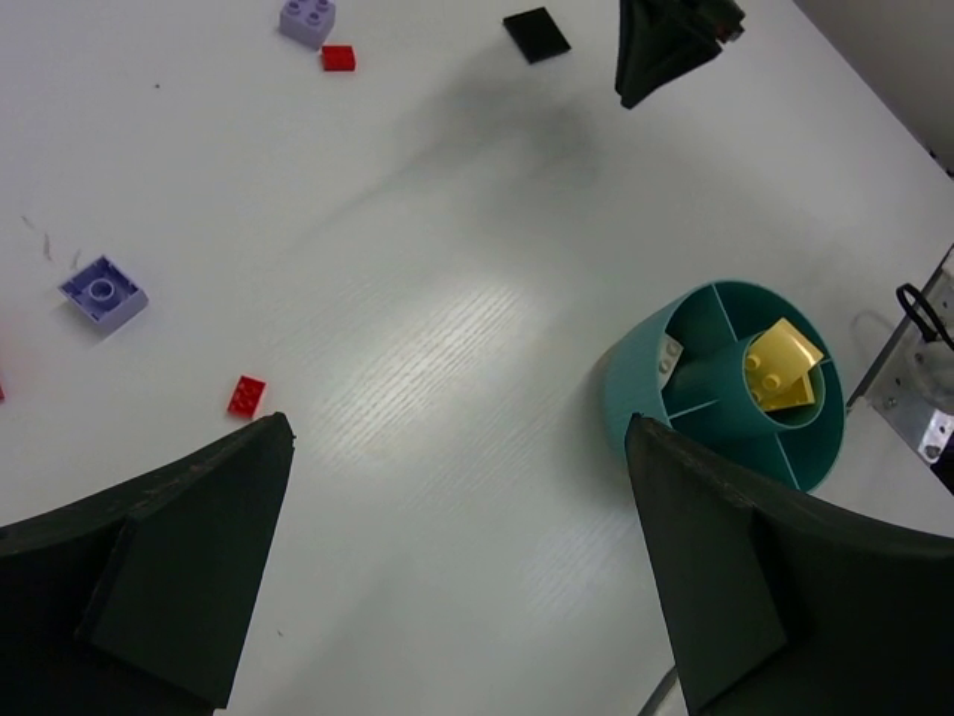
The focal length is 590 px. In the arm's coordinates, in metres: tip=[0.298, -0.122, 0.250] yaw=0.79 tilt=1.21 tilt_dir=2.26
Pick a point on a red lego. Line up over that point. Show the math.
Red lego: pixel (249, 388)
Where the gripper would land: (372, 505)
Gap right in the image ≈ -0.081 m
Gap up in the image ≈ 0.069 m
Image right, in the arm's axes = (cos(yaw), sin(yaw)) = (cos(0.79), sin(0.79)) = (0.704, 0.710)
Image up, in the arm's axes = (-sin(yaw), cos(yaw)) = (-0.710, 0.704)
Move = gap right * image right + gap up * image up = -0.081 * (0.704, 0.710) + 0.069 * (-0.710, 0.704) = (-0.106, -0.009) m
Target = tip + move = (0.298, -0.122) + (-0.106, -0.009) = (0.192, -0.131) m
Length of the move = sqrt((-0.106)^2 + (-0.009)^2) = 0.106 m
Lined up before moving (within 0.02 m)? 0.106 >= 0.02, so no
